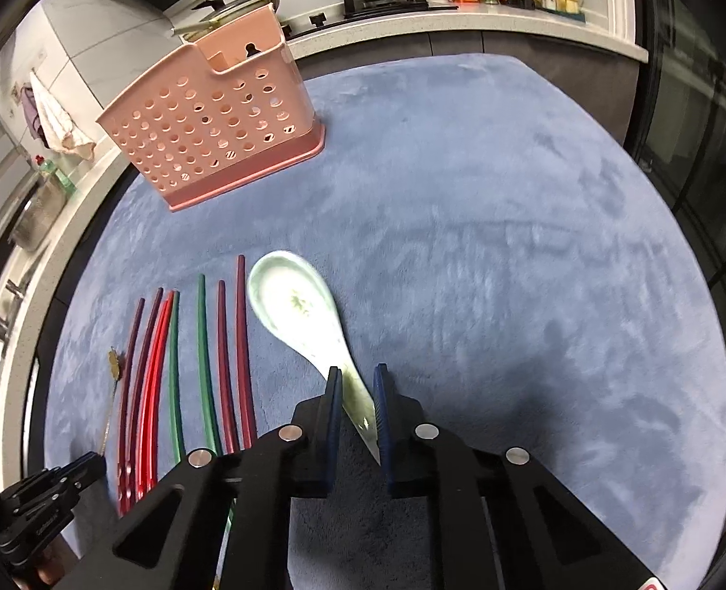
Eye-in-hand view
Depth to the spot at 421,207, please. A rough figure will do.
It's roughly 0.18m from the lens.

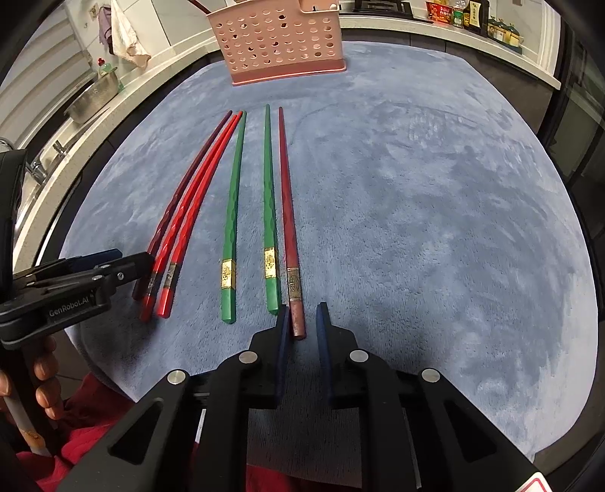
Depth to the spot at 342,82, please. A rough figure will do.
It's roughly 0.24m from the lens.

